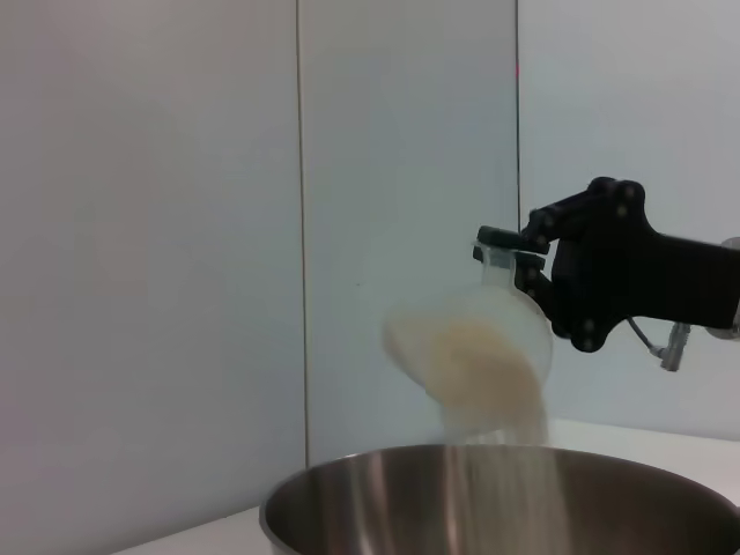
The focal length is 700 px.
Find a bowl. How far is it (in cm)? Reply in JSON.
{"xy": [383, 515], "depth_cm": 40.0}
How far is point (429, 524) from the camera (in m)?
0.41
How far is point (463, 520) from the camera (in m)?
0.41
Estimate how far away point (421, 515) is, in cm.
40.7
